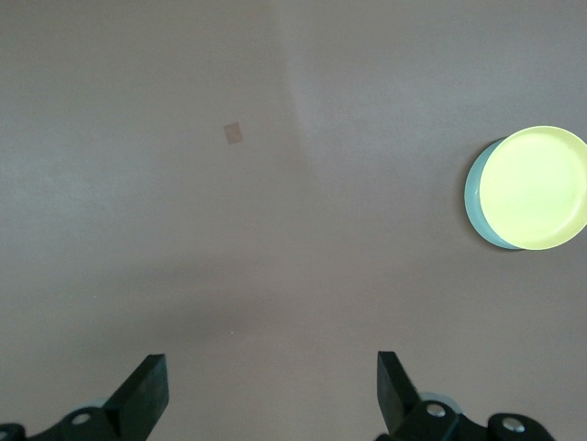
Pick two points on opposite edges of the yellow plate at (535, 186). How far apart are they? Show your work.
Actual span ≈ 18.5 cm
Edges: (533, 127), (533, 249)
Apparent span = 249 - 127 = 122 px
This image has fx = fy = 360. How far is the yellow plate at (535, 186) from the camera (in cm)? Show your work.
Distance from the camera = focal length * actual span / apparent span = 360 * 18.5 / 122 = 54.6 cm
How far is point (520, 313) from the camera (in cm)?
58.5
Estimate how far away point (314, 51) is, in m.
0.54
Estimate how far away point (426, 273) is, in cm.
57.4
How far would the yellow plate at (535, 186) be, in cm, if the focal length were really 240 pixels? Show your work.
Distance from the camera = focal length * actual span / apparent span = 240 * 18.5 / 122 = 36.4 cm
